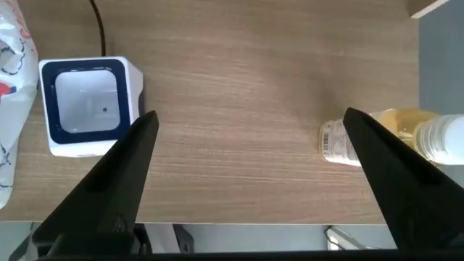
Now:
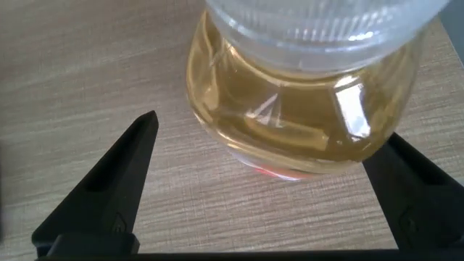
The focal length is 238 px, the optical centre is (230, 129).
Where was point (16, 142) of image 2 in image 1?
[157, 80]
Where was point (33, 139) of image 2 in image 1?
[171, 82]
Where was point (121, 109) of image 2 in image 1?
[240, 81]
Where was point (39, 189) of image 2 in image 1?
[176, 118]
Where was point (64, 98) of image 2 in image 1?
[197, 59]
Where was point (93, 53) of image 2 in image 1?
[222, 32]
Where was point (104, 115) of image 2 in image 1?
[227, 82]
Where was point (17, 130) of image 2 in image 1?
[158, 72]
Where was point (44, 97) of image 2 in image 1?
[181, 53]
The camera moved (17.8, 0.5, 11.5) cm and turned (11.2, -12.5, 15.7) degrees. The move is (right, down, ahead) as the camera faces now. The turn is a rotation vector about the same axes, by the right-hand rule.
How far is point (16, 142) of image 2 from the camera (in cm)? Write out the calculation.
In image 1: (157, 80)
Lens distortion: small
Corrected for the turn = (157, 80) rotated by (-11.2, 12.5, -15.7) degrees = (208, 141)
Shift in x = 208 - 16 = 192 px
Pixels from centre = 208 - 230 = -22 px
Depth = (focal length × move right - pixels from centre × move ahead) / shift = (238 × 17.8 - (-22) × 11.5) / 192 = (4236.4 - (-253)) / 192 = 4489.4 / 192 = 23.4 cm
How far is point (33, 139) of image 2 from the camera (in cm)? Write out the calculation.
In image 1: (171, 82)
Lens distortion: small
Corrected for the turn = (171, 82) rotated by (-11.2, 12.5, -15.7) degrees = (220, 139)
Shift in x = 220 - 33 = 187 px
Pixels from centre = 220 - 230 = -10 px
Depth = (focal length × move right - pixels from centre × move ahead) / shift = (238 × 17.8 - (-10) × 11.5) / 187 = (4236.4 - (-115)) / 187 = 4351.4 / 187 = 23.3 cm
